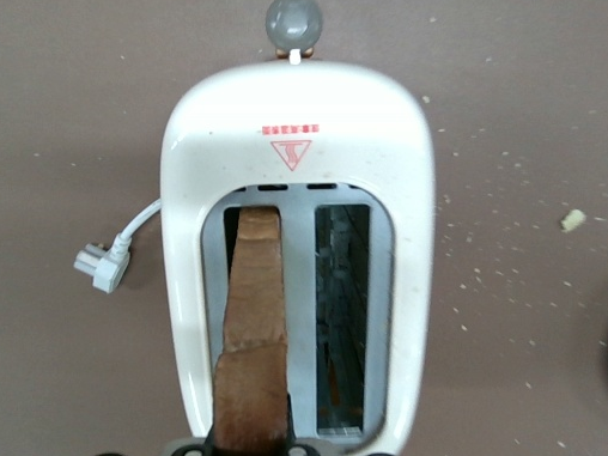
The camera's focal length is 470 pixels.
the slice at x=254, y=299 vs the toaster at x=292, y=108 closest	The slice
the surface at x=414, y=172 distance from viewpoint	20.5 cm
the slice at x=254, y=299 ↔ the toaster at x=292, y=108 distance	8.3 cm
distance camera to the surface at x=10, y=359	40.5 cm
